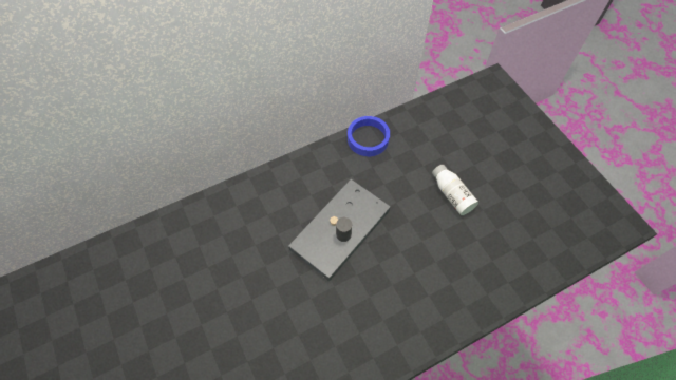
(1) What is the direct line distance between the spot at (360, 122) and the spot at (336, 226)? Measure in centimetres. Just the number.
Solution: 29
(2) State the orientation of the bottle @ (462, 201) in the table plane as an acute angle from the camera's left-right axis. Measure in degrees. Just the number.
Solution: 60
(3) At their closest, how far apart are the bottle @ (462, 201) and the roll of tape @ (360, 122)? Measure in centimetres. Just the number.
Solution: 12
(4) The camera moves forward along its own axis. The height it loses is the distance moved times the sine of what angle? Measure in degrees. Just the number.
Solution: 61
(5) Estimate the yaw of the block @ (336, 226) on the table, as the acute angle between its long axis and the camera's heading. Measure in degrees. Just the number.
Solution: 39
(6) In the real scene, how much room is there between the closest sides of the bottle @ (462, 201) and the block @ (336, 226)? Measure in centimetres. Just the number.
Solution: 11
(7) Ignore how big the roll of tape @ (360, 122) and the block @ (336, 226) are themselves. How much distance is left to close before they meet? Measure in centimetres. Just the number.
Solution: 8
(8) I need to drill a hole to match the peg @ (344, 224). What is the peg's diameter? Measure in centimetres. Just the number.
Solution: 3
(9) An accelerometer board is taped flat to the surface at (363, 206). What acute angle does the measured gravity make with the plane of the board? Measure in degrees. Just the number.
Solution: 90
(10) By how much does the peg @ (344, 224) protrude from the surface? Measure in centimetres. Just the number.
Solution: 5
